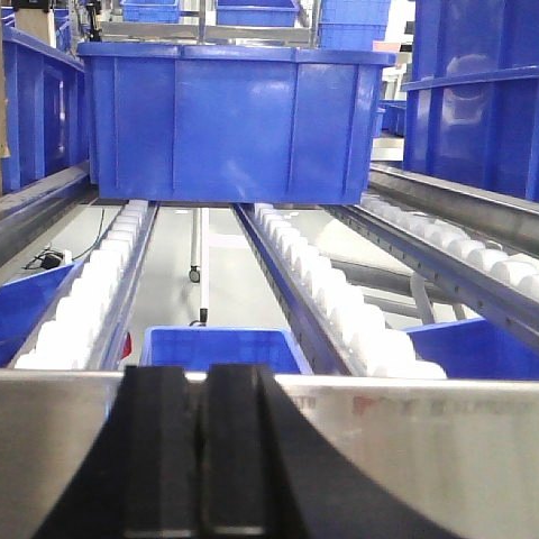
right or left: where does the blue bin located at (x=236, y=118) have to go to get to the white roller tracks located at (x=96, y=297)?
left
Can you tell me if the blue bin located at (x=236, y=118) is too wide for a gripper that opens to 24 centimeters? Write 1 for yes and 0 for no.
0
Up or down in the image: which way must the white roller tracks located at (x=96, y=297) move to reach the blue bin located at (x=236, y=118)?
up
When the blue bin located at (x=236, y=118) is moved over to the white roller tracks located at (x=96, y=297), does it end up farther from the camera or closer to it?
closer
